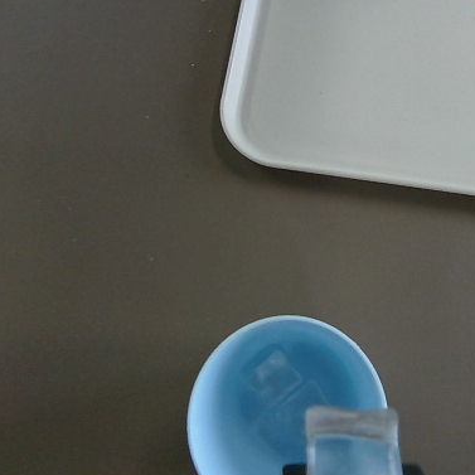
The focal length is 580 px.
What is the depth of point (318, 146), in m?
0.336
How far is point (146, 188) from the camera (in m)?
0.332
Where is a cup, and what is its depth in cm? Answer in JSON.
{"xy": [284, 364], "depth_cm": 29.8}
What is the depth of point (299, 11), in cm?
35.9
